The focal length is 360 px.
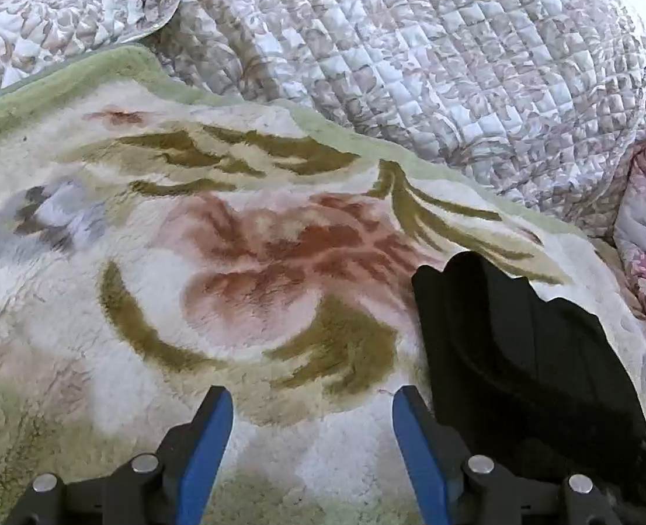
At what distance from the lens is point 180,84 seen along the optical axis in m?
0.41

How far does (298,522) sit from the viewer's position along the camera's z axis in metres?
0.11

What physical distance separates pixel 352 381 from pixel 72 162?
0.24m

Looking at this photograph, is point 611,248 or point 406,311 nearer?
point 406,311

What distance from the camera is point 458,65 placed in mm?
446

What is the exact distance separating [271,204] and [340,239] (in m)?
0.07

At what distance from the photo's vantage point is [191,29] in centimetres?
39.2

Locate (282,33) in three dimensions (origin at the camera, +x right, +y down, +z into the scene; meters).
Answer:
(-0.051, -0.312, 0.414)

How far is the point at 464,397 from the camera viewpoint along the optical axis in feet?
0.54

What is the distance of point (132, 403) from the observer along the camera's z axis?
0.420ft

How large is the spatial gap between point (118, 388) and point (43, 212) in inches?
4.76

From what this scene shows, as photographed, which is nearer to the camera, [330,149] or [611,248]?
[330,149]

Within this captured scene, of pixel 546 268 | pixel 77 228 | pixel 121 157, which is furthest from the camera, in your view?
pixel 546 268

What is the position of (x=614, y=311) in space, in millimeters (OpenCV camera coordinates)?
(371, 50, 343)

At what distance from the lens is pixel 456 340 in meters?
0.19

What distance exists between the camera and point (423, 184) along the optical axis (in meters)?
0.41

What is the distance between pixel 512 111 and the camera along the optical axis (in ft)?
1.49

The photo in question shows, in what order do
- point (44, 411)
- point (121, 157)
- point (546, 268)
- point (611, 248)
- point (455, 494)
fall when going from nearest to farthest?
point (455, 494) < point (44, 411) < point (121, 157) < point (546, 268) < point (611, 248)

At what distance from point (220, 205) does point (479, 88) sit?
42.5cm

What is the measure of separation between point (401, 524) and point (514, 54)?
0.58 metres

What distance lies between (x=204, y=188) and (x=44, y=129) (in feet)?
0.53

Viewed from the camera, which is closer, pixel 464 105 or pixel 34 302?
pixel 34 302

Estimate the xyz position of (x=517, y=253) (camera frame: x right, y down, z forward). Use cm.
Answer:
(21.3, -1.4, 35.3)
